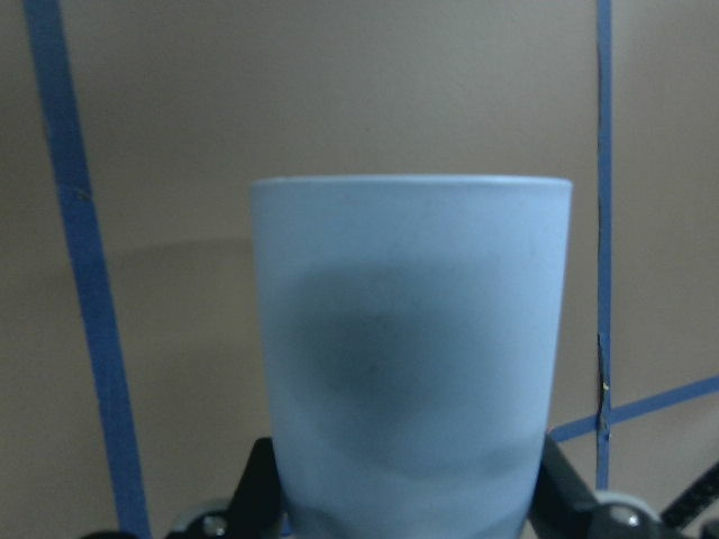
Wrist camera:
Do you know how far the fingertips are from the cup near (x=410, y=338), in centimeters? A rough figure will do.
It measures 8 centimeters.

